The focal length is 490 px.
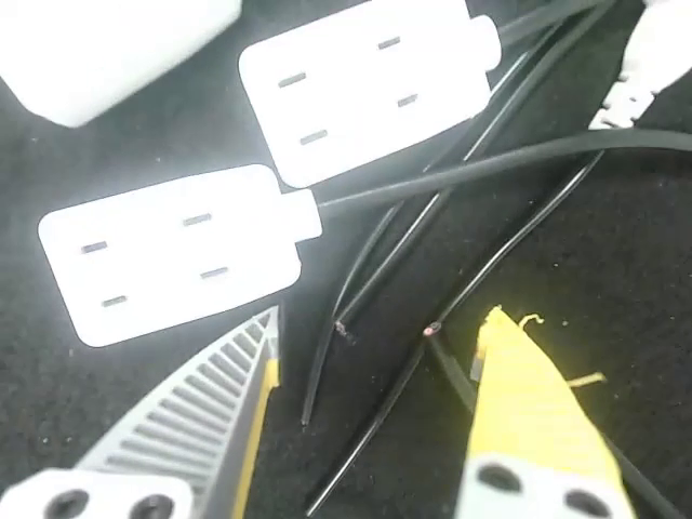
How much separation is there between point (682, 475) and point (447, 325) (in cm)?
9.3

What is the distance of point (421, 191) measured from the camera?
119 mm

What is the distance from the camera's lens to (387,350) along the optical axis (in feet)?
0.440

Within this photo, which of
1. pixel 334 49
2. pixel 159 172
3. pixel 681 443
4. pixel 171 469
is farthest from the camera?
pixel 681 443

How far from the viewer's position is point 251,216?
4.20 inches

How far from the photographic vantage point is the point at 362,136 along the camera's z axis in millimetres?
105

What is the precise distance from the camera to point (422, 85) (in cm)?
10.4

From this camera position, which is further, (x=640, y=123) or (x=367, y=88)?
(x=640, y=123)

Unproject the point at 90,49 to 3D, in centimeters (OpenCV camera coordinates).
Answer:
(-4.7, -4.0, 9.6)

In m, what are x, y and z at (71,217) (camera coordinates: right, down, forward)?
(-0.054, -0.007, 0.103)

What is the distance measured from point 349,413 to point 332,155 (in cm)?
7.2

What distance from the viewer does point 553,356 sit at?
140 millimetres

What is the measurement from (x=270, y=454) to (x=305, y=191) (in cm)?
7.4

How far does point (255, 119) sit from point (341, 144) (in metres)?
0.028

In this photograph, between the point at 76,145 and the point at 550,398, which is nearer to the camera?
the point at 550,398

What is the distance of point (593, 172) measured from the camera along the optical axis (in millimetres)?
133

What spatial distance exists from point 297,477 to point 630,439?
9.9 cm

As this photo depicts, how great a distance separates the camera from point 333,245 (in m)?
0.128

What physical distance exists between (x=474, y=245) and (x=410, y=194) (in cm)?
2.7

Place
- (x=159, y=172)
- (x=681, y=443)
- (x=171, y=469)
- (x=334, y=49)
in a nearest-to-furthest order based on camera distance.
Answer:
(x=171, y=469)
(x=334, y=49)
(x=159, y=172)
(x=681, y=443)

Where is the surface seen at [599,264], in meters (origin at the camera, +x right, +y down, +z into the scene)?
(0.074, 0.003, 0.138)

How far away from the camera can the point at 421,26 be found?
0.334 feet

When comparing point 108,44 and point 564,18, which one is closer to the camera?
point 108,44
